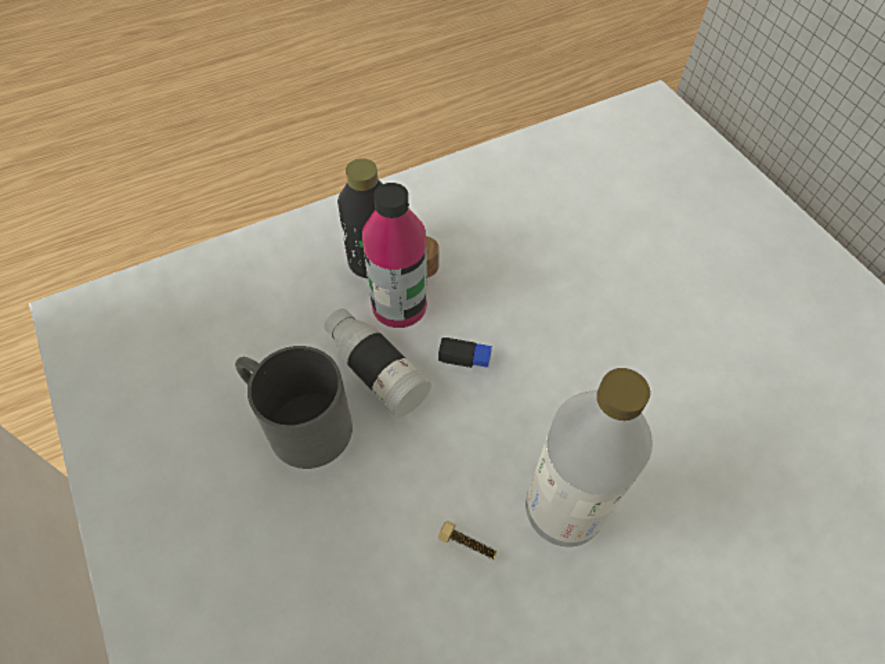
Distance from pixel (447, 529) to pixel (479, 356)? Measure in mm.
173 millimeters
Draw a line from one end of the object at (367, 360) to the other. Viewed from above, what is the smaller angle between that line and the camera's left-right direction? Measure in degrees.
48°
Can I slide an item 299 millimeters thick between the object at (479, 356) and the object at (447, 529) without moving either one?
no
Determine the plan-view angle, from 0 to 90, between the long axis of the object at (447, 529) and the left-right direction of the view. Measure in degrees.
26°
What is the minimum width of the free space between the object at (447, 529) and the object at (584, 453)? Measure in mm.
39 millimeters
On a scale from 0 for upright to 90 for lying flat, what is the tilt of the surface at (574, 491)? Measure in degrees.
0°
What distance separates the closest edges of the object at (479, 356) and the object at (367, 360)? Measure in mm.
31 millimeters
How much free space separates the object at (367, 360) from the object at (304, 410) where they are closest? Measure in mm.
24 millimeters
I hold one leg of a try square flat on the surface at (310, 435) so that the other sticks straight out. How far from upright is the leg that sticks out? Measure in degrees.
90°
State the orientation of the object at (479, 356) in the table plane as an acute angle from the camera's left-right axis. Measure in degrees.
11°
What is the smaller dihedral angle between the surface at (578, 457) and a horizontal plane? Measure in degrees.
64°
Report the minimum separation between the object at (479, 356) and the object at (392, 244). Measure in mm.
39 millimeters
